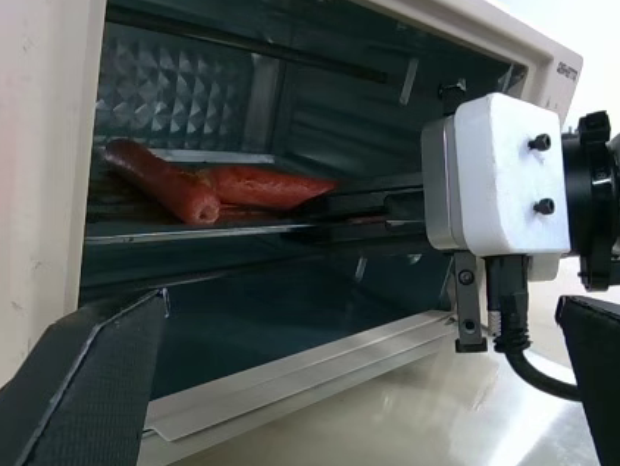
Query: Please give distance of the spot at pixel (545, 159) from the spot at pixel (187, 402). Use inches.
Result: They're about 6.2 inches apart.
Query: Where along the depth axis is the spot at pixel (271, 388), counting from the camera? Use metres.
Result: It's 0.237 metres away.
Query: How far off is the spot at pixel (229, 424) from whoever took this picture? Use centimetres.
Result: 21.3 centimetres.
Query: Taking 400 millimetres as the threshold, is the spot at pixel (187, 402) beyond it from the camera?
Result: no
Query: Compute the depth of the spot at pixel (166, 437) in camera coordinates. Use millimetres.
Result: Depth: 195 millimetres.
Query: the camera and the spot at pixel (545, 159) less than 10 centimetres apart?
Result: no
